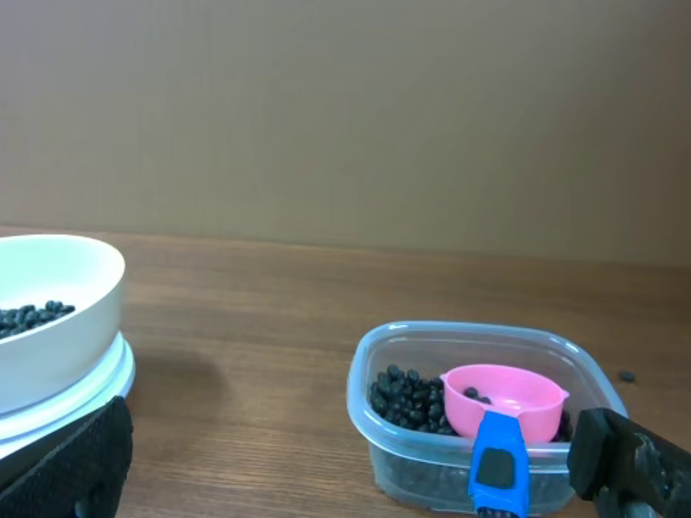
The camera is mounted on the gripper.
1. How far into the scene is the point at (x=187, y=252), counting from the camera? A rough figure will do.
Depth: 0.61 m.
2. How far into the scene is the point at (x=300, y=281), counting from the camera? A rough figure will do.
Depth: 0.55 m.
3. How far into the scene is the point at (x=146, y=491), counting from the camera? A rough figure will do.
Depth: 0.29 m.
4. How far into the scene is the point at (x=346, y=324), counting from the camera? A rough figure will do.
Depth: 0.47 m.
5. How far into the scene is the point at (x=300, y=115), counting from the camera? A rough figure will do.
Depth: 0.58 m.
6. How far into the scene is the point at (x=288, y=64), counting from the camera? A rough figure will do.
Depth: 0.56 m.
